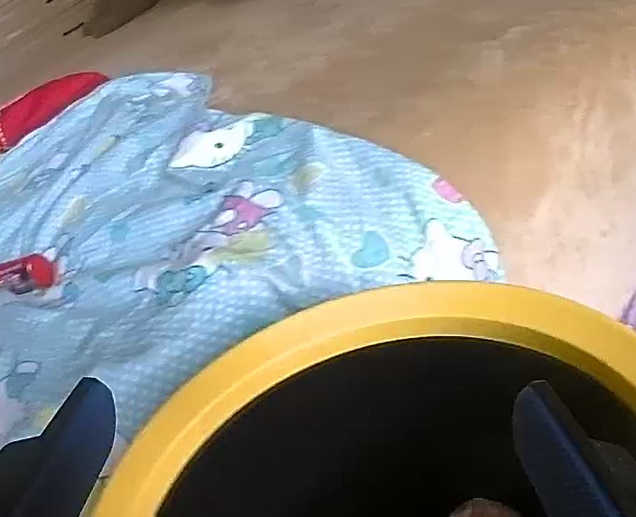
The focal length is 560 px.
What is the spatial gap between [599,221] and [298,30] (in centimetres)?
53.9

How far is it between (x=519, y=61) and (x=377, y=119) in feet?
0.498

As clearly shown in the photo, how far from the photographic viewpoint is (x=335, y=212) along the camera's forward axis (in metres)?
0.378

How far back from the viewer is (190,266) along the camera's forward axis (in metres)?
0.347

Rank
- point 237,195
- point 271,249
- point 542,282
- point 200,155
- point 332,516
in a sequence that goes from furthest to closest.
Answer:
point 200,155
point 542,282
point 237,195
point 271,249
point 332,516

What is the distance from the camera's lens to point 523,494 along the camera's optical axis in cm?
30.2

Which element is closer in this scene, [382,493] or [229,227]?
[382,493]

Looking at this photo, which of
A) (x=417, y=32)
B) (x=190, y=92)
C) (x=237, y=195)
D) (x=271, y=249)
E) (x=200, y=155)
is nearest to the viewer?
(x=271, y=249)

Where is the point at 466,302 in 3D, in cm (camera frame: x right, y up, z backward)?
(7.0, -2.1, -25.4)

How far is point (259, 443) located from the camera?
27.8 centimetres

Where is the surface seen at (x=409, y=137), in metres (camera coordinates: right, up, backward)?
(0.074, 0.097, -0.436)

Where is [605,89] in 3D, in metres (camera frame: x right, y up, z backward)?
(0.269, 0.155, -0.450)

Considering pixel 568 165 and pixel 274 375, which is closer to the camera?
pixel 274 375

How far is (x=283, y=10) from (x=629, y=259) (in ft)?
2.363

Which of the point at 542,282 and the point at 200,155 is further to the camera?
the point at 200,155

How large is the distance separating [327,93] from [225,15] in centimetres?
62.7

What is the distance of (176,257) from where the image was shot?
378mm

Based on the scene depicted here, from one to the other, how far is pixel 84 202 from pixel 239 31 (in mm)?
546

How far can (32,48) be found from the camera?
2506mm

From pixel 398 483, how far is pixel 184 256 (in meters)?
0.204

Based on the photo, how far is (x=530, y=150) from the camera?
420 millimetres

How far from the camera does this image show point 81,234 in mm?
463

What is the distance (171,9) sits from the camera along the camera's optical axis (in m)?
1.388
